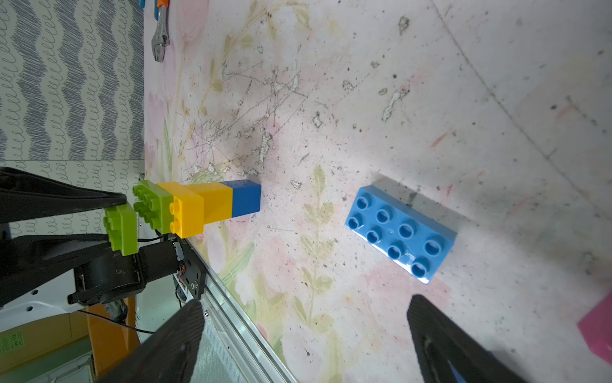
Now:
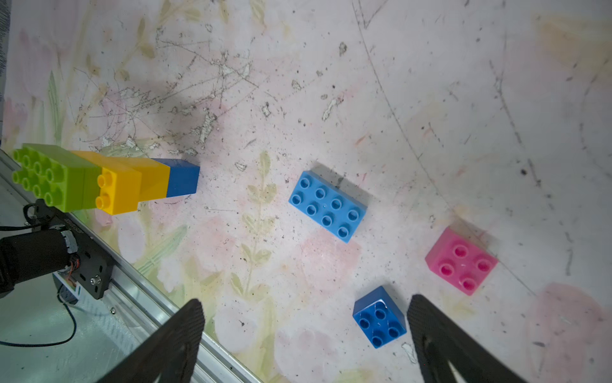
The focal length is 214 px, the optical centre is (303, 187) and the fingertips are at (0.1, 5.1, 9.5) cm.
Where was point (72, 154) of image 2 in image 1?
[158, 186]
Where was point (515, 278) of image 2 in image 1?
out of view
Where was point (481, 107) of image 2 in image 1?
out of view
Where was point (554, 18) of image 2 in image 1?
out of view
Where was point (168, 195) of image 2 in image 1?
[234, 215]
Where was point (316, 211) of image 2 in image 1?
[380, 238]
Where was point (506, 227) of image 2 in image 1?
out of view
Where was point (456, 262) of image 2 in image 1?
out of view
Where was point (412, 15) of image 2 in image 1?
out of view
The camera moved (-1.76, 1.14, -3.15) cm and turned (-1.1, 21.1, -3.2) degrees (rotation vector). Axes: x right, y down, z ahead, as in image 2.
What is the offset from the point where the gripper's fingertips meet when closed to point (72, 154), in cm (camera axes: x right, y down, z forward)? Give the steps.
In image 1: (158, 186)
Lens distortion: small
Corrected for the turn = (158, 186) rotated by (1.1, -21.1, 3.2) degrees = (-5, 166)
Disparity in x = -5 - 72 = -77 px
Pixels from centre = -5 - 303 = -308 px
Depth = (focal length * move right - pixels from centre * move ahead) / disparity = (214 * (-1.76) - (-308) * (-3.15)) / (-77) = (-376.64 - 970.2) / (-77) = -1346.84 / (-77) = 17.5 cm
Right of the camera: about -18.9 cm
Down from the camera: about -2.5 cm
Offset = (right, down, depth) - fingertips = (-18.9, -2.5, 17.5) - (0.1, 5.1, 9.5) = (-19.0, -7.6, 8.0) cm
Between the fingers? no
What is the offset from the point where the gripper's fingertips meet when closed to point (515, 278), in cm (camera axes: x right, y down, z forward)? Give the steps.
In image 1: out of view, so can't triangulate
Estimated depth: about 16.2 cm
Right of the camera: about 16.1 cm
Down from the camera: about 6.4 cm
Offset = (right, down, depth) - fingertips = (16.1, 6.4, 16.2) - (0.1, 5.1, 9.5) = (16.0, 1.3, 6.7) cm
Between the fingers? no
